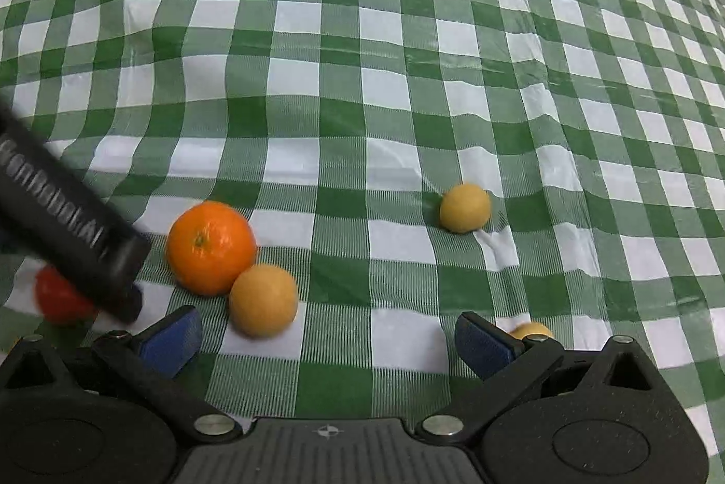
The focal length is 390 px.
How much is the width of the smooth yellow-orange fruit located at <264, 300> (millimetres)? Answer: 28 millimetres
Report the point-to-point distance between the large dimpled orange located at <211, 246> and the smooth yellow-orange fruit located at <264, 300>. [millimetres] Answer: 30 millimetres
